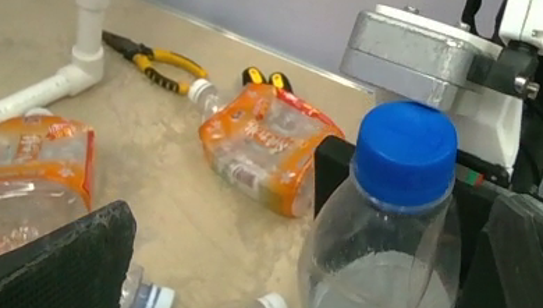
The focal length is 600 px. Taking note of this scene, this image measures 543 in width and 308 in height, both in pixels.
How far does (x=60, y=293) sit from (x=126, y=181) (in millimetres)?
549

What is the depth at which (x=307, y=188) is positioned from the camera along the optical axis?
635 mm

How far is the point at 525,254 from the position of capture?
11.9 centimetres

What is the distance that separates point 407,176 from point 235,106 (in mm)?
528

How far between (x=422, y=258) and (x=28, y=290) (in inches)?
4.79

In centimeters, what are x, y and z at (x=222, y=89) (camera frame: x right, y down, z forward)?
(-6.0, -8.3, 77.6)

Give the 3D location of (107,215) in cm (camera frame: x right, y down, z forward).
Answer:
(-3.4, 1.3, 13.6)

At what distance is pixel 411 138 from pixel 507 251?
4.8 centimetres

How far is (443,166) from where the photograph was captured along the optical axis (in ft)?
0.55

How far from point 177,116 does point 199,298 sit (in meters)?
0.24

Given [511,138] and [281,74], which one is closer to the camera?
[511,138]

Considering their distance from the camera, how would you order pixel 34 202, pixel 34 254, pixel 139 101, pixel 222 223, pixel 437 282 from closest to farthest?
pixel 34 254, pixel 437 282, pixel 34 202, pixel 222 223, pixel 139 101

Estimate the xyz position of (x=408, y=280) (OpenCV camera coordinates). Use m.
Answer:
(0.044, 0.040, 0.190)

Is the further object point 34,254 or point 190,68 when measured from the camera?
point 190,68

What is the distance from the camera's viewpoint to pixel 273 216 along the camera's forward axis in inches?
25.94

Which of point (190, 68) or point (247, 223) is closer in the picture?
point (247, 223)

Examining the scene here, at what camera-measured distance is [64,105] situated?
2.310ft

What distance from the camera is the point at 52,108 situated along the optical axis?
69.8cm

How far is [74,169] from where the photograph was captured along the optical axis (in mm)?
515

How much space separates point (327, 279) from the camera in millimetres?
199

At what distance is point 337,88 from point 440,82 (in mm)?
666

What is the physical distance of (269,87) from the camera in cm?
69.6

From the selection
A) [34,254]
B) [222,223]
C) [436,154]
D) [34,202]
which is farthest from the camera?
[222,223]
